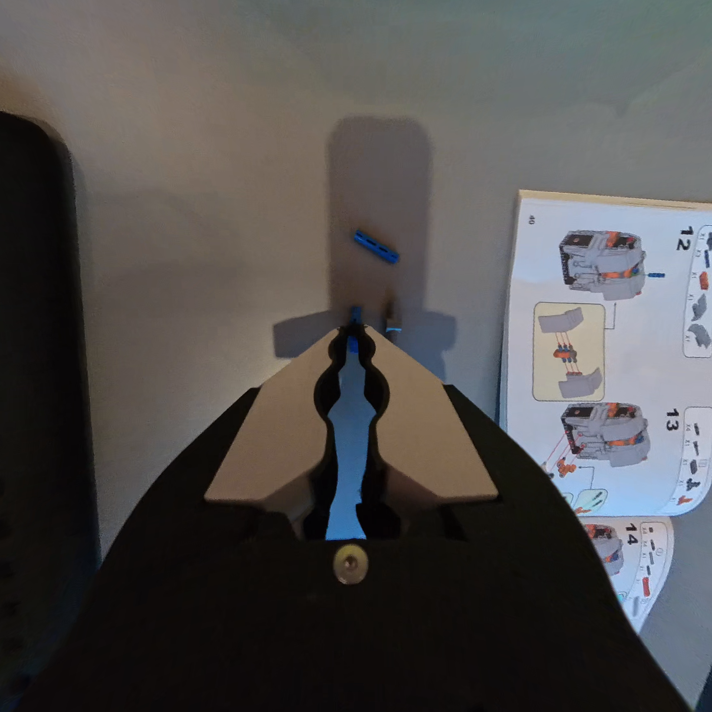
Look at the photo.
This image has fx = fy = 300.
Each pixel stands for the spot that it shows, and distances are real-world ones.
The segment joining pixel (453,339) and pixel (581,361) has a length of 0.070 meters.
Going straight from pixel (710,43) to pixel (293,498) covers 0.272 meters.
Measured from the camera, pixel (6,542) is 0.138 meters away.
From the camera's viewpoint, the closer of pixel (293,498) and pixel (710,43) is pixel (293,498).
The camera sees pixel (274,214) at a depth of 0.142 meters.
